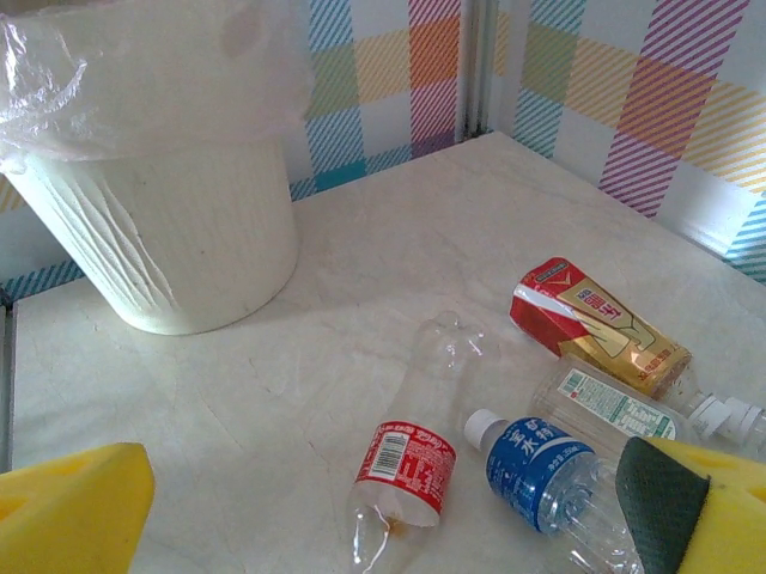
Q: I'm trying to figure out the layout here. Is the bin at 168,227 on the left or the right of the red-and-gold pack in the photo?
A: left
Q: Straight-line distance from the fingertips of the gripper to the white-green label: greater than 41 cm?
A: no
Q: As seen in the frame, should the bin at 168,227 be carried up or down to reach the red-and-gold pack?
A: down
